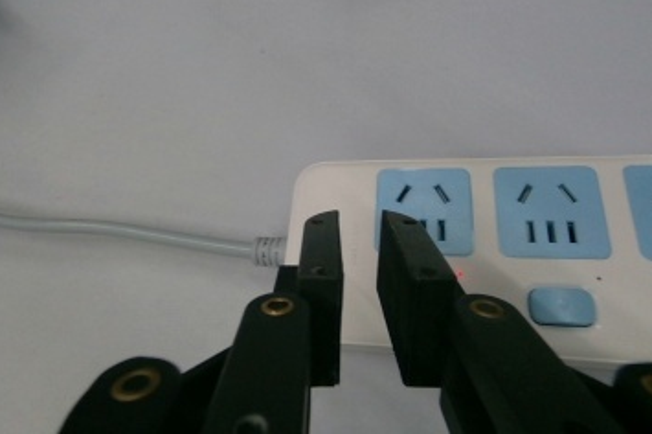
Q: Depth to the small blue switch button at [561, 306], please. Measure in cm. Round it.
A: ~12 centimetres.
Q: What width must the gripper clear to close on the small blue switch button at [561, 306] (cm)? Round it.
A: ~1 centimetre.
